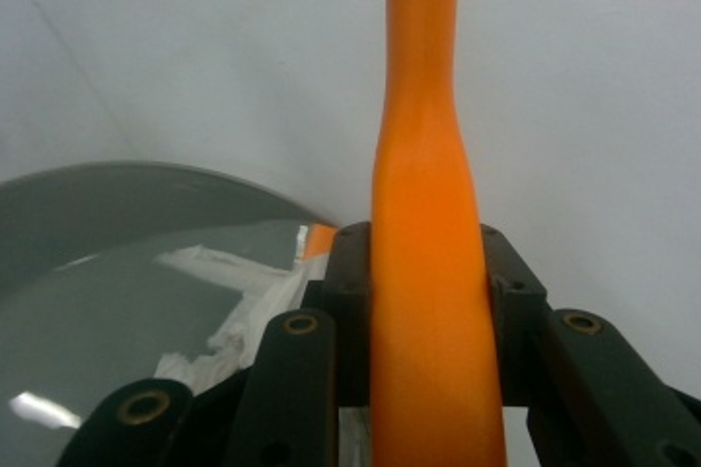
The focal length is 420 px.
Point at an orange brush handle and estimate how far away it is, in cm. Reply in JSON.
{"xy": [437, 394], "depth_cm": 7.3}
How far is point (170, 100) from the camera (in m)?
0.200
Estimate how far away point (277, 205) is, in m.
0.172
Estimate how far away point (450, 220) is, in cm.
9.2
